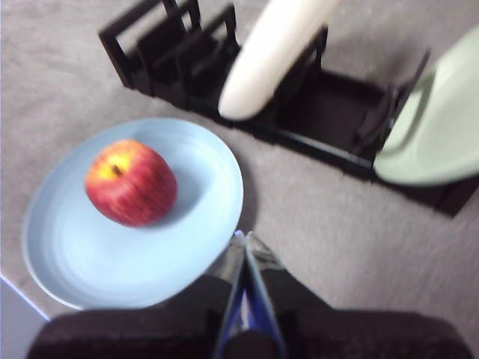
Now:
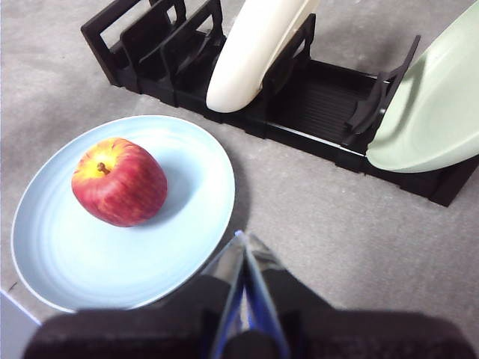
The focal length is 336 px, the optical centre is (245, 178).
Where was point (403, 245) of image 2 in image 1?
[407, 255]
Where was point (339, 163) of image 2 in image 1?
[347, 171]
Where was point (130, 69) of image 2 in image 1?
[144, 73]
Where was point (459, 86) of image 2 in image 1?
[468, 100]
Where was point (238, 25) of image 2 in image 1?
[253, 36]
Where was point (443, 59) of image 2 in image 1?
[452, 72]
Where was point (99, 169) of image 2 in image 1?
[113, 171]
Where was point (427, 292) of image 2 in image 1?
[431, 302]
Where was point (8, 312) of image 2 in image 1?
[19, 307]
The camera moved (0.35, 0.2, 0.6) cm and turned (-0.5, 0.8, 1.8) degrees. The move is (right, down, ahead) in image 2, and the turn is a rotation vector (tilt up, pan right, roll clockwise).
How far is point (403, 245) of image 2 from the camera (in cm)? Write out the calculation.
Same point in image 1: (407, 255)
Lens distortion: small
Without the rotation = (407, 255) rotated by (0.5, -0.8, -1.8) degrees = (403, 246)
Shift in y = 246 - 245 = 1 px, too small to triangulate
Depth by eye ≈ 27.2 cm
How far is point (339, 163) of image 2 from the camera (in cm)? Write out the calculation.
Same point in image 1: (347, 171)
Lens distortion: small
Without the rotation = (347, 171) rotated by (0.5, -0.8, -1.8) degrees = (342, 165)
Shift in x = 342 - 339 = 3 px, too small to triangulate
Depth by eye ≈ 31.6 cm
